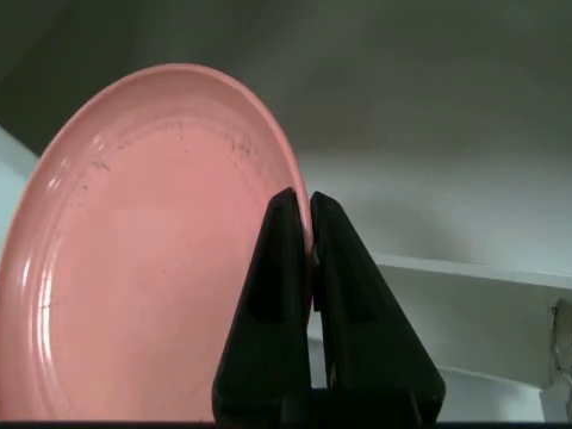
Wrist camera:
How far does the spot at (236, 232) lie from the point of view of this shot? 145 mm
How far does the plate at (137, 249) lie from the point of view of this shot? 168 mm
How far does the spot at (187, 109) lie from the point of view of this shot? 158 mm
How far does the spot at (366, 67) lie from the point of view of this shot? 310 mm
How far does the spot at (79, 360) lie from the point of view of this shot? 168 mm
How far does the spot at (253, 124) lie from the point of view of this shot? 139 mm
